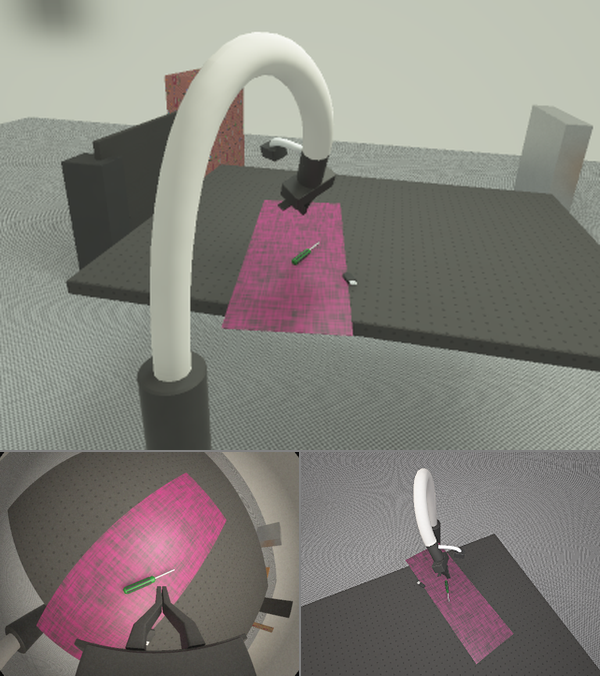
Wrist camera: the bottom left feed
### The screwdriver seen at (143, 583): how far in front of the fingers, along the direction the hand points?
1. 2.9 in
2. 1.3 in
1.

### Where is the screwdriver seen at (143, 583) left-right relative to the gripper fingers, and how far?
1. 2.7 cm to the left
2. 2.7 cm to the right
1.

